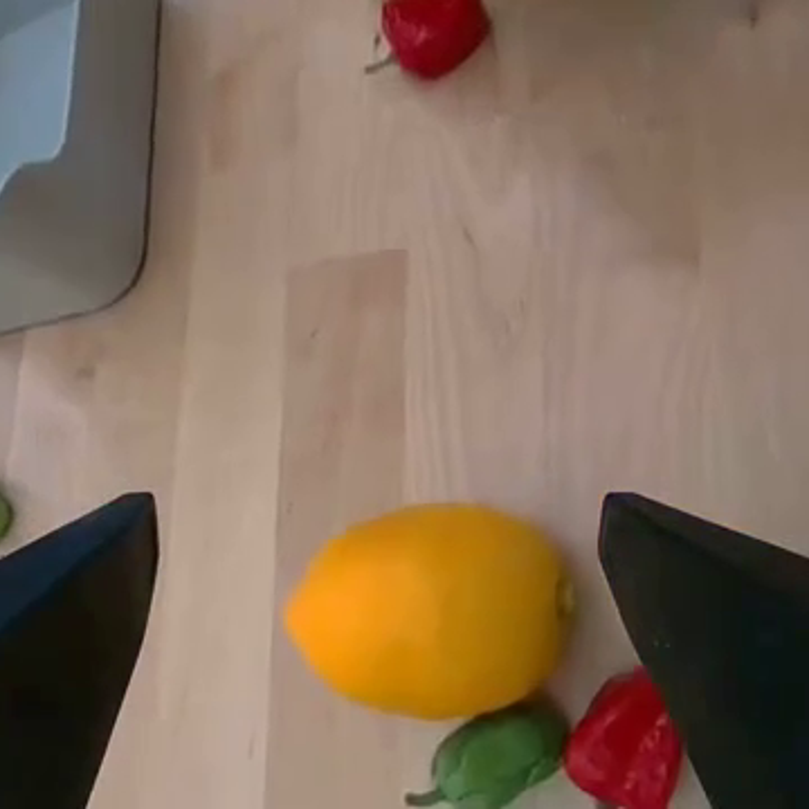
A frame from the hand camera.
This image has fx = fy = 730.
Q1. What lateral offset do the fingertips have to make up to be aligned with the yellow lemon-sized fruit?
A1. Just about 0.017 m to the right.

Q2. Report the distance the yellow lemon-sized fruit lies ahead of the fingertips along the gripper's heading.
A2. Roughly 0.052 m ahead of the tips.

